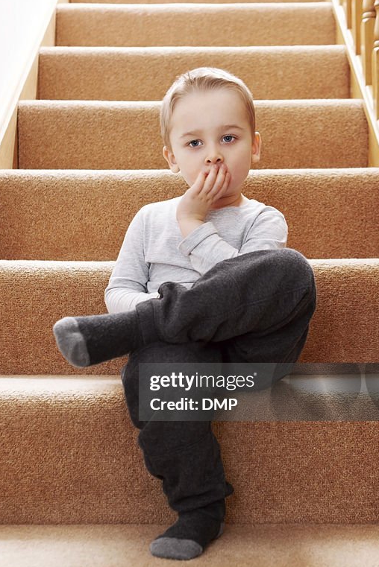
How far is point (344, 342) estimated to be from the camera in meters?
1.19

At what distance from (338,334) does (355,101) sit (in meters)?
0.72

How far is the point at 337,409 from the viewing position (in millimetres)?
1014

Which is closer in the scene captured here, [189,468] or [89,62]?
[189,468]

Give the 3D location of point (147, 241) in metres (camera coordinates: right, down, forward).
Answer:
(-0.07, -0.07, 1.16)

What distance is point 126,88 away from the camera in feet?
6.18

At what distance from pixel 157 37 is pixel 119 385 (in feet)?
4.56

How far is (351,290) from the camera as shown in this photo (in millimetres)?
1205

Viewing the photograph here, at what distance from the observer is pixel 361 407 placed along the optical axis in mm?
1020

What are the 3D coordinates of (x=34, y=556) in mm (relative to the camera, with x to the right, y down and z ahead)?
(-182, 320, 878)

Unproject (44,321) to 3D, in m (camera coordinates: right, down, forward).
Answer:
(-0.24, 0.06, 1.23)

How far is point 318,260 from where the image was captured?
1.25m

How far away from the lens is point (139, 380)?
923 mm

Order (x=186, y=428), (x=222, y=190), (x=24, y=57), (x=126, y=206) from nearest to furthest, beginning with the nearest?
1. (x=186, y=428)
2. (x=222, y=190)
3. (x=126, y=206)
4. (x=24, y=57)

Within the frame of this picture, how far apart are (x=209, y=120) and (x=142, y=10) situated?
1.16 metres

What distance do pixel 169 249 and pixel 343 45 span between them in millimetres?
1121

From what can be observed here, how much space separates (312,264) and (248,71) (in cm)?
82

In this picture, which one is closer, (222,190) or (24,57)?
(222,190)

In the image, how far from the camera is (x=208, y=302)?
91 centimetres

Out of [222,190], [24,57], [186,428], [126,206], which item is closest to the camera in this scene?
[186,428]

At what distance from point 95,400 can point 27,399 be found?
95mm

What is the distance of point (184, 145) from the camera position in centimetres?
117

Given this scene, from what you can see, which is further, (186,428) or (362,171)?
(362,171)
